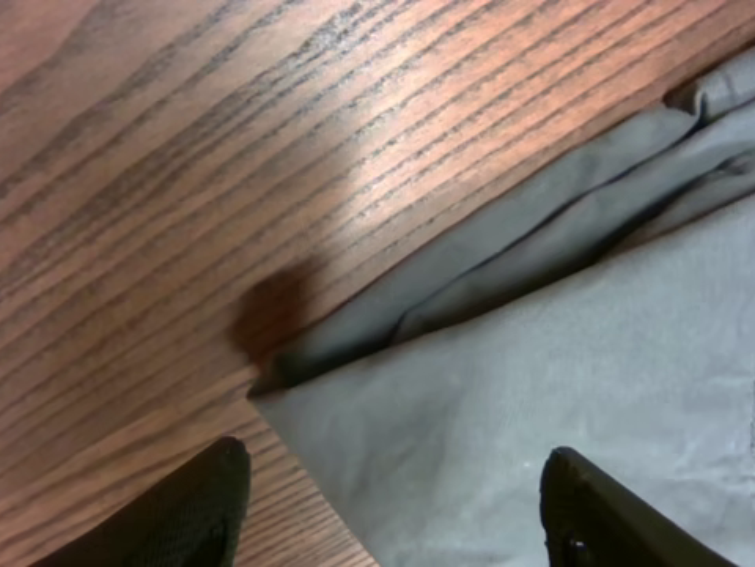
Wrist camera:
Distance from the end of the fingers to the grey cloth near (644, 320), please.
(A) 0.13m
(B) 0.21m
Answer: (A)
